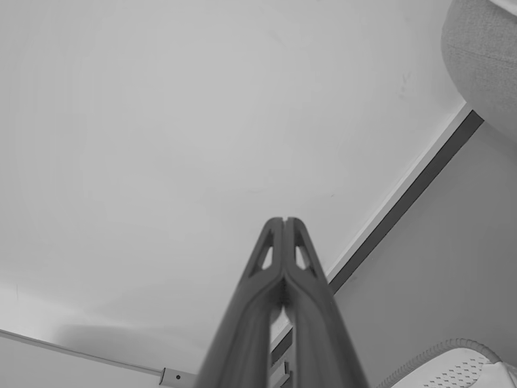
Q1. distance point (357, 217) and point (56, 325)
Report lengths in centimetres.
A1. 100cm.

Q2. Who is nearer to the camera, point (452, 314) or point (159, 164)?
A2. Point (452, 314).

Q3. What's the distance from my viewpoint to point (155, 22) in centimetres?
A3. 60cm.

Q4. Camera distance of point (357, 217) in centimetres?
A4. 81cm.

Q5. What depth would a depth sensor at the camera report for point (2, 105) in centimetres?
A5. 68cm.

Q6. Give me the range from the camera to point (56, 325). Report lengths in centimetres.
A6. 105cm.

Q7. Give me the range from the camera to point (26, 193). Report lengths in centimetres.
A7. 79cm.

